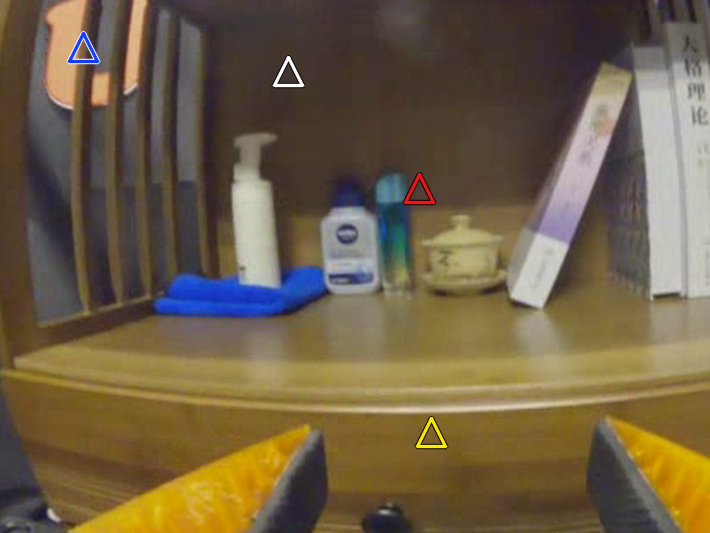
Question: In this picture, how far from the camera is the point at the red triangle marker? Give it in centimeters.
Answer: About 60.6 cm.

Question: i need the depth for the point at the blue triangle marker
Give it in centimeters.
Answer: About 41.7 cm.

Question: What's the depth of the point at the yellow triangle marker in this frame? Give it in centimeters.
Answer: About 26.5 cm.

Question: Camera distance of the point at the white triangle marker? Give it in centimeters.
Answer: About 61.9 cm.

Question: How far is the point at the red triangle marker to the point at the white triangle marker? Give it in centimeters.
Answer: About 22.6 cm.

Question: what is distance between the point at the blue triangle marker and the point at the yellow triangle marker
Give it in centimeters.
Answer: About 44.9 cm.

